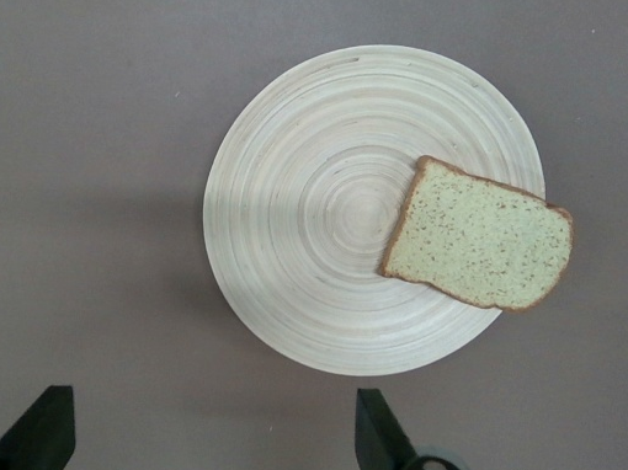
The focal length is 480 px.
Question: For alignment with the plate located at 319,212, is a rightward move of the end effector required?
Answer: Yes.

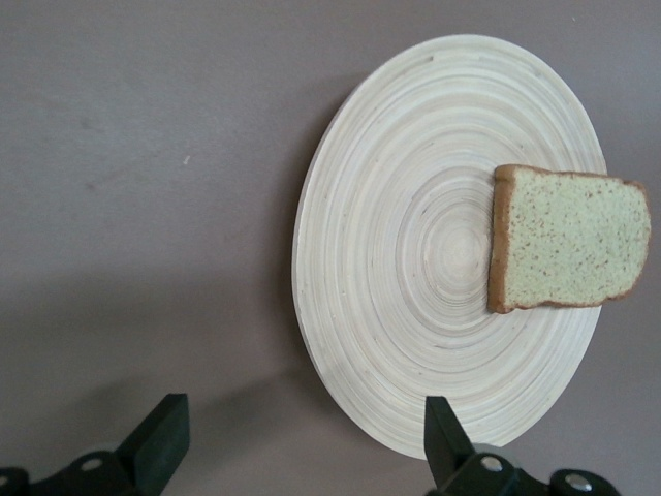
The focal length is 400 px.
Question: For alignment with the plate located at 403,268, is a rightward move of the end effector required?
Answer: Yes.

